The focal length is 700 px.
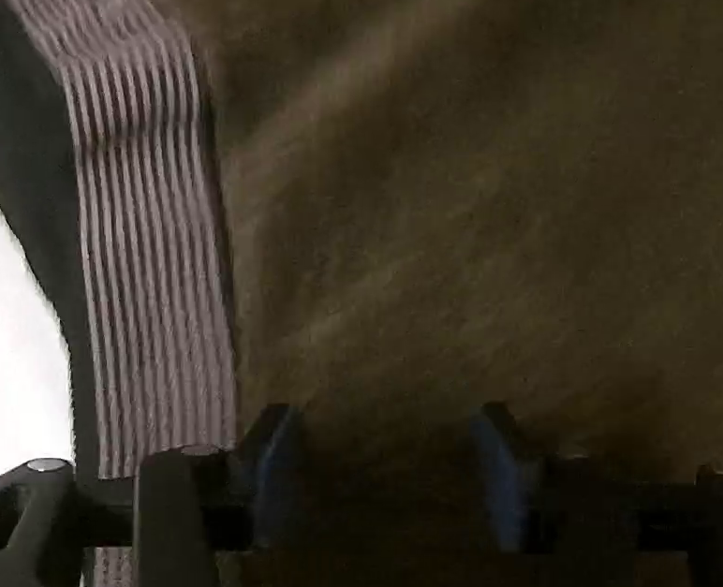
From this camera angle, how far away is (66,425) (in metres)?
0.207

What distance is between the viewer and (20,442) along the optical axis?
20.9 cm

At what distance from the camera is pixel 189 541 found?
0.080m

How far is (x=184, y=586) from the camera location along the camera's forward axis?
6.9cm

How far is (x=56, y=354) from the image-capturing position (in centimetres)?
21.1

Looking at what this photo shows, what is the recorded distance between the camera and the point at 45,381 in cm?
21.1
